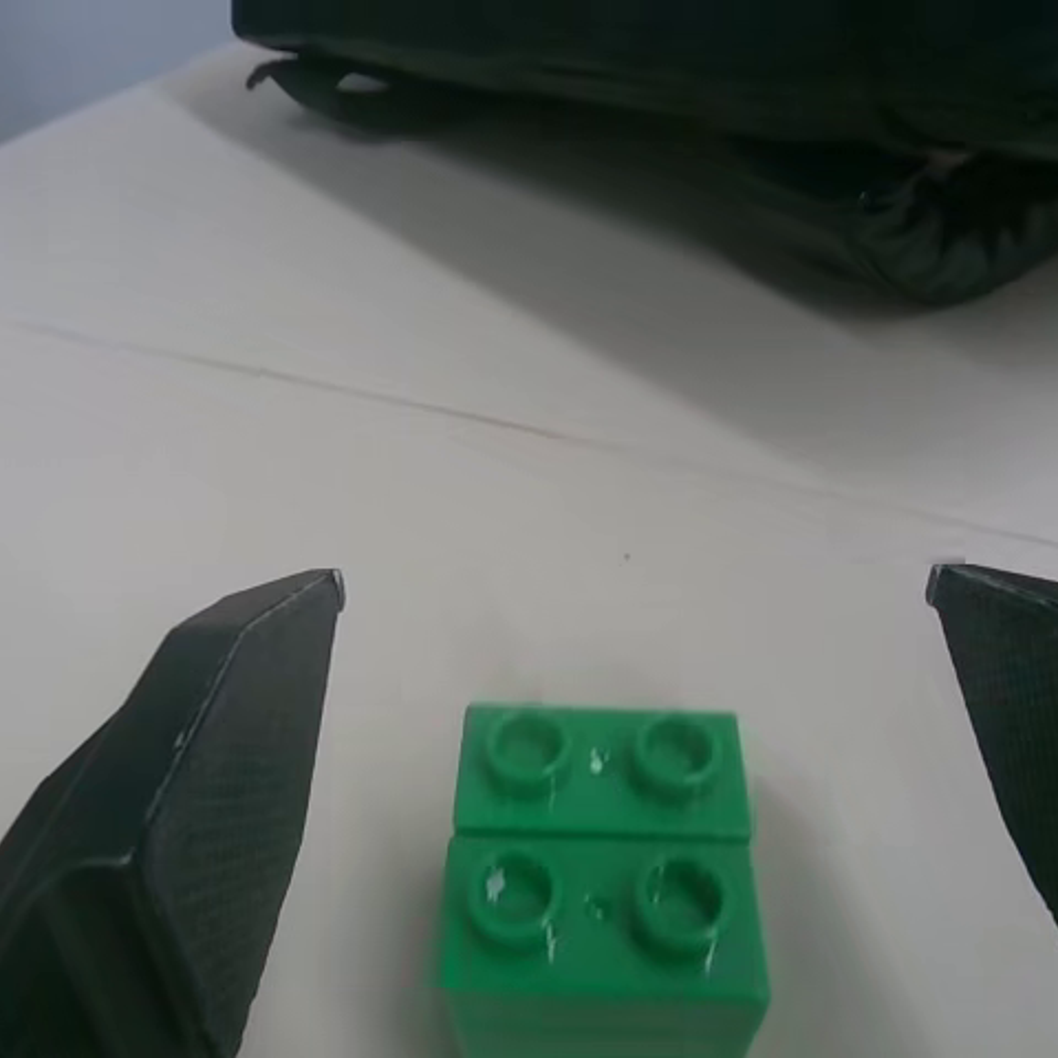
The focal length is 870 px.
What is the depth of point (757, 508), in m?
0.183
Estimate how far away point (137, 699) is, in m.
0.066
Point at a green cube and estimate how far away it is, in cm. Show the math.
Position in the image: (602, 871)
Edge pixels: (444, 880), (754, 880)
Apparent size = 754 - 444 = 310 px
Real size: about 3.4 cm
Distance = focal length * real size / apparent size = 870 * 3.4 / 310 = 9.5 cm
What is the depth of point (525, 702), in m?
0.135
